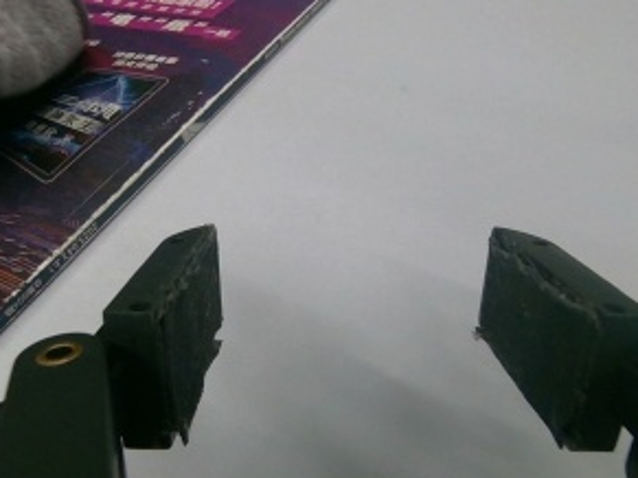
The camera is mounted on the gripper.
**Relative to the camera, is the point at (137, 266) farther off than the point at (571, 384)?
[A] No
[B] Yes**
[B]

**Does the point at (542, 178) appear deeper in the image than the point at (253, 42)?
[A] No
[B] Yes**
[A]

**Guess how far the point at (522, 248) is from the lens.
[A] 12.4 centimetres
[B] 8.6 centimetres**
[B]

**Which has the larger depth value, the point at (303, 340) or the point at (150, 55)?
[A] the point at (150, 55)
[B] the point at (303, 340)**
[A]

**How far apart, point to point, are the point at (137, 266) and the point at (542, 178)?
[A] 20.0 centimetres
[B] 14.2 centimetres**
[B]

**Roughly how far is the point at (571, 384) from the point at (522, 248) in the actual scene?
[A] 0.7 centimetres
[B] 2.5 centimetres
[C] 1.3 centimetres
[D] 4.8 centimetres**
[B]

